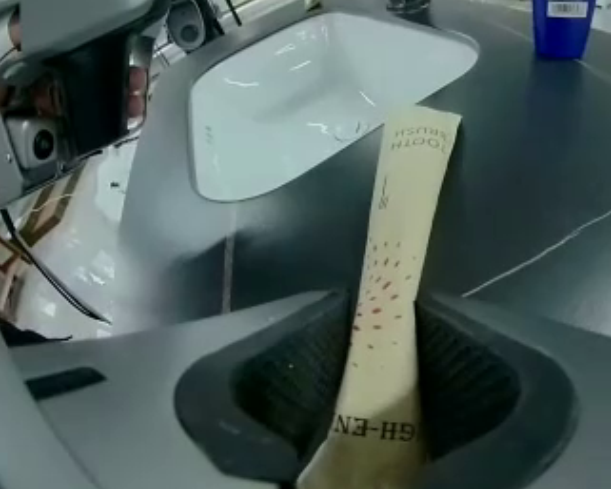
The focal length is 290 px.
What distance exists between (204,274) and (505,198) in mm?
182

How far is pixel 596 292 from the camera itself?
0.089 metres

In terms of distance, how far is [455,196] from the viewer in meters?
0.143

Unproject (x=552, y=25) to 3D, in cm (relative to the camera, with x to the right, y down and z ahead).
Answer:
(18.4, -15.5, 11.9)

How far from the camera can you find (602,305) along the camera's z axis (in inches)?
3.36

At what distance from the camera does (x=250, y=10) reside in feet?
9.740

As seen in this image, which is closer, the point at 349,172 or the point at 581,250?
the point at 581,250

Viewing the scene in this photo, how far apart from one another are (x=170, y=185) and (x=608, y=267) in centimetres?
32.0

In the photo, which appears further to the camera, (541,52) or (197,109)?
(197,109)

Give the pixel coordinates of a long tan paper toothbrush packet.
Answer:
[387,309]

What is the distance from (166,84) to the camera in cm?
50.9

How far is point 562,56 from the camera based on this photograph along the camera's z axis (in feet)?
0.446

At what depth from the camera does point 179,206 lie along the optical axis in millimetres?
240

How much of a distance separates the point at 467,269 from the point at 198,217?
7.27 inches

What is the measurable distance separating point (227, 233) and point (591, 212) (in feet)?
0.707

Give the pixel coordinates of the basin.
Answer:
(318,101)

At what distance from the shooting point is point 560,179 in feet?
0.376

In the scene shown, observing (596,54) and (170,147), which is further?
(170,147)

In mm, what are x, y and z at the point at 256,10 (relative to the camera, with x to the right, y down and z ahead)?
(-827, -2945, 2983)
